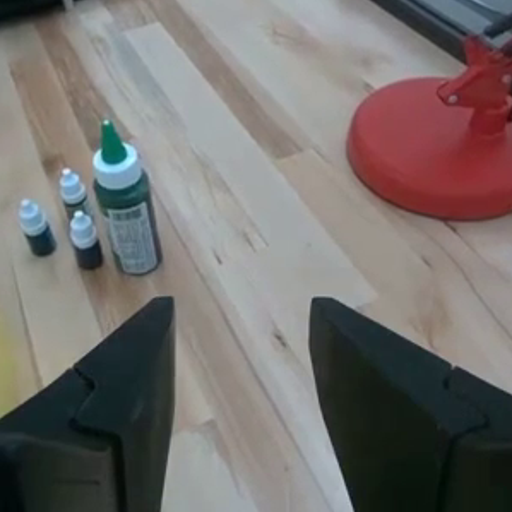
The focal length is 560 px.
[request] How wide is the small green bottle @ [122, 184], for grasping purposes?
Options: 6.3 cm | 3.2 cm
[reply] 3.2 cm
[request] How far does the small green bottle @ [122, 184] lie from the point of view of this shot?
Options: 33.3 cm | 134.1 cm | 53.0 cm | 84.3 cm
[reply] 33.3 cm
